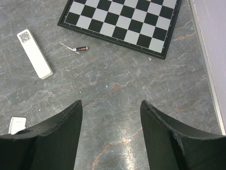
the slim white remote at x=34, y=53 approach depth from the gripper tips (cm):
24.5
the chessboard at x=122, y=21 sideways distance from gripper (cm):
right: 3.0
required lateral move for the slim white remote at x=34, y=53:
left
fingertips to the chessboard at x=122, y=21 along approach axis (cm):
33.0
